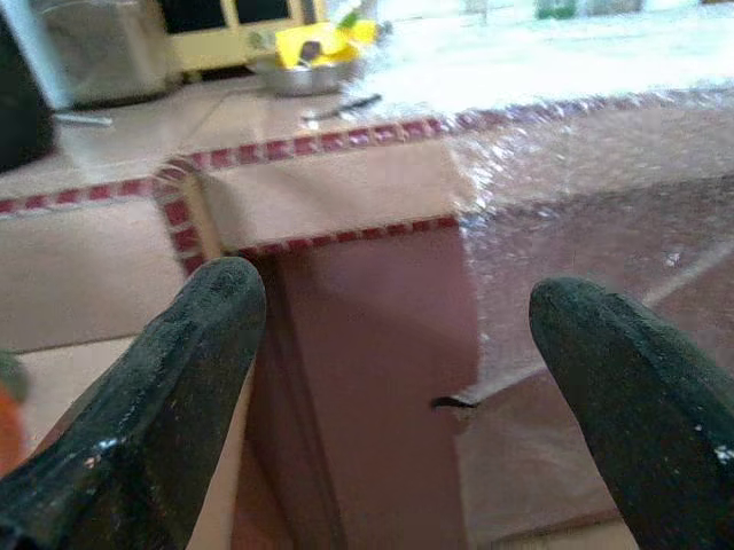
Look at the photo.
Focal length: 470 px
Compute the depth of the point at column 541, row 329 in camera coordinates.
A. 52 millimetres
B. 102 millimetres
C. 143 millimetres
D. 72 millimetres
=> B.
Tell me the distance from the viewpoint to the point at column 352, row 447.
A. 596 millimetres
B. 416 millimetres
=> A.
Note to self: check how much farther the point at column 307, row 46 is from the camera than the point at column 125, row 440.
A. 266 millimetres
B. 394 millimetres
=> B.
how far away is the point at column 665, row 431 from the camera in this shot
A. 21 millimetres
B. 36 millimetres
C. 64 millimetres
=> C.
Tell me how far into the scene the point at column 281, row 317 sits, measured from the camera.
A. 111 millimetres
B. 180 millimetres
C. 472 millimetres
D. 291 millimetres
=> C.
Range to the point at column 594, row 133?
A. 341 millimetres
B. 239 millimetres
=> A.
